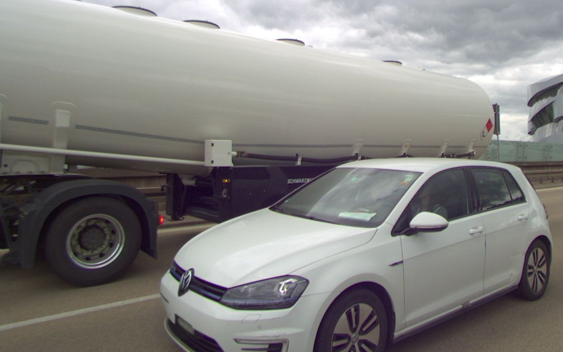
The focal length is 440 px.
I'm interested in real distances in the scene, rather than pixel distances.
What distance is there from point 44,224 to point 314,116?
390 cm

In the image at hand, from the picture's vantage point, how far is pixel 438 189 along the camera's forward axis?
4.11 m

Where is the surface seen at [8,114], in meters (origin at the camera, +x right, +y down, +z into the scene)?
(-2.91, -0.65, 5.03)

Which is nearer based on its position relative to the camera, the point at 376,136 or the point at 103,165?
the point at 103,165

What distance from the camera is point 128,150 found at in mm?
5977

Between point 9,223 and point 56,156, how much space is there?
89 cm

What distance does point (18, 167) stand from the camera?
4.66m

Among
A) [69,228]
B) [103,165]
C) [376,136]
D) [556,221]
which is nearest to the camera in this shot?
[69,228]

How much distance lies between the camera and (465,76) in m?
10.4

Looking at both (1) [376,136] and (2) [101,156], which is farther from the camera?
(1) [376,136]

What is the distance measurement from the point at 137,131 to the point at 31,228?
1.76 metres

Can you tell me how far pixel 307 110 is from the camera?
6.88 meters

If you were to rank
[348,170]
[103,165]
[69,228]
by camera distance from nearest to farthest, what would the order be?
1. [348,170]
2. [69,228]
3. [103,165]

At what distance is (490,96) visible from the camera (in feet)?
33.3

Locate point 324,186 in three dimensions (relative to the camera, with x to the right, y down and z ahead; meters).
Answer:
(0.46, 0.10, 4.59)

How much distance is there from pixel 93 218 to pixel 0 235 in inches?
43.1

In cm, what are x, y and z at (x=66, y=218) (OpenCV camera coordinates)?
(-230, 43, 506)

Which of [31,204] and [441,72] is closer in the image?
[31,204]

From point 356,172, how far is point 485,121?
677cm

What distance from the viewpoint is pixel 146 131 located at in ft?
18.9

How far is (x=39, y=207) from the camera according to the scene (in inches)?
219

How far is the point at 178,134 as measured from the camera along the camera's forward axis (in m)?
6.05

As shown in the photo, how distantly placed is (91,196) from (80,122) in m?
0.88
